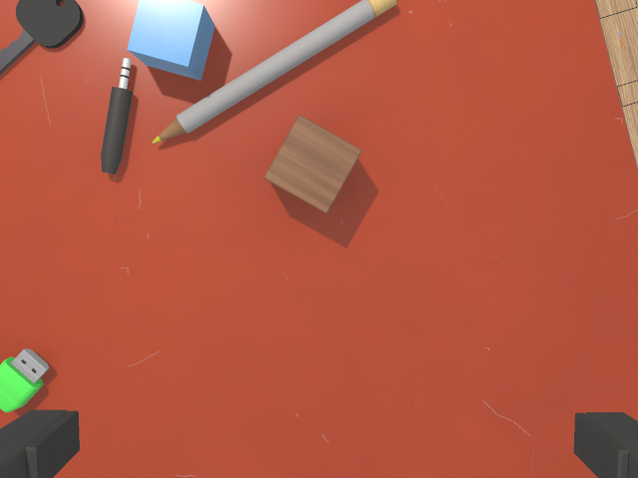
From the jaws, how far left or right is the key seen at [42, 27] (mm)? Roughly is fine. Return JSON. Count right as positive. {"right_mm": -126}
Tell me whether the jaws would still fall short of the block seen at [172, 36] once pushed 50 millimeters along their axis. Return JSON. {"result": true}
quick check: the pen seen at [275, 67] left or right of the tool tip
Return JSON. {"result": "left"}
quick check: the plug seen at [20, 379] left or right of the tool tip
Return JSON. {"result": "left"}
From the gripper's perspective, how far above or below its aim is the plug seen at [117, 122] (mm)? Roughly is fine. Return JSON. Count down as positive. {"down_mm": -85}
